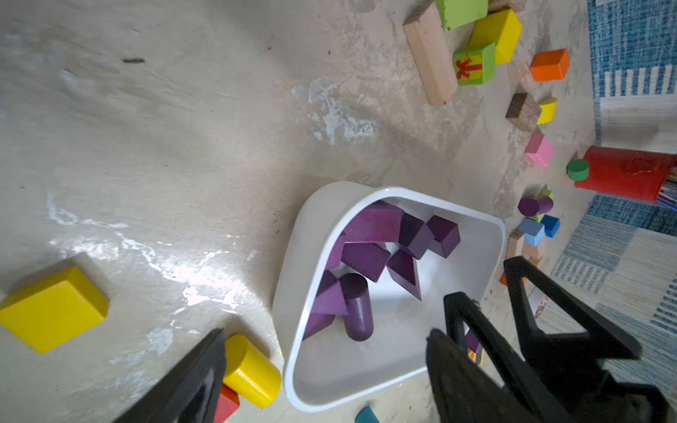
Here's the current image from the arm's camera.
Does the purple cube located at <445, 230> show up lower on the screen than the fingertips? no
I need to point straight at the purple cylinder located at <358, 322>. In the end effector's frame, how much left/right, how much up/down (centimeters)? right 2.9, then down 10.5
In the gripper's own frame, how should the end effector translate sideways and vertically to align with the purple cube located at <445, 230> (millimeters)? right 132, then down 53
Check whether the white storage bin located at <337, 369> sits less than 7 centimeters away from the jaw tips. no
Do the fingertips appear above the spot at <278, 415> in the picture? yes
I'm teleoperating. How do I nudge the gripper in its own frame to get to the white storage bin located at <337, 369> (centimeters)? right 0.9, then down 12.0, then forward 5.9
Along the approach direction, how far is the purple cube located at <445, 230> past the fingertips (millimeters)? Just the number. 160
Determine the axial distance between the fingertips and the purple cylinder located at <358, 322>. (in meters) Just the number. 0.090
